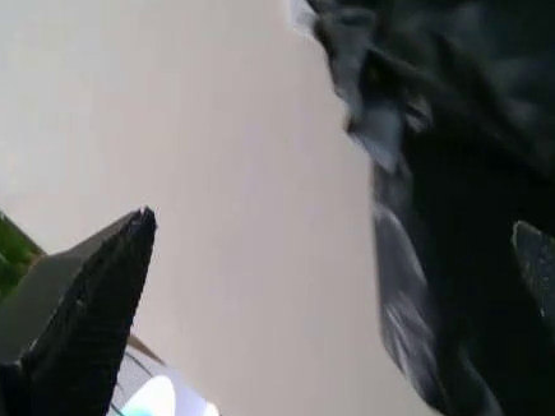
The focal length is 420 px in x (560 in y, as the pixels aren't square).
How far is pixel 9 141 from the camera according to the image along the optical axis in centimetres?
67.8

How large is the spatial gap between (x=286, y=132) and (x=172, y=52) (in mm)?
126

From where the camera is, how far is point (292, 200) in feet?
1.28

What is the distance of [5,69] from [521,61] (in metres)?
0.64

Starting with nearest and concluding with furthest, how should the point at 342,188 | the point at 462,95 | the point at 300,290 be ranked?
the point at 462,95 < the point at 342,188 < the point at 300,290

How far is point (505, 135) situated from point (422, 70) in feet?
0.14

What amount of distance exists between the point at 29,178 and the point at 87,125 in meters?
0.24

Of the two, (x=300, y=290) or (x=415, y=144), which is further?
(x=300, y=290)

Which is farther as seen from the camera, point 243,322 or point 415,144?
point 243,322

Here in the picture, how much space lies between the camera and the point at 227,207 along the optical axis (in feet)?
1.47

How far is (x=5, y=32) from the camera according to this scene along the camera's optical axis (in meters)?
0.54

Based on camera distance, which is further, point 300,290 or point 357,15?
point 300,290

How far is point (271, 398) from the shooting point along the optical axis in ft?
1.90

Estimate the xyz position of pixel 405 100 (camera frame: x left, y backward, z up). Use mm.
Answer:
(-65, -212, 41)

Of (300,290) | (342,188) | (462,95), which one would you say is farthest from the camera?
(300,290)

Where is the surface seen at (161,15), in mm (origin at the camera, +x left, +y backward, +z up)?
(106, -378, 131)

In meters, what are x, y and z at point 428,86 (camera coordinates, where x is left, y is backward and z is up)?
(-0.073, -0.202, 0.044)

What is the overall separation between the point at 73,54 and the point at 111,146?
0.09 meters

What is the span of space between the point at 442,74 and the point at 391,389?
309mm

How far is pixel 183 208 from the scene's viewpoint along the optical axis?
0.49m

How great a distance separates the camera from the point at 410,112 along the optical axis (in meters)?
0.21

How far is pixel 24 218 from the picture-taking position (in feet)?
2.60

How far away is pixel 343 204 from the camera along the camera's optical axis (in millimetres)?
359
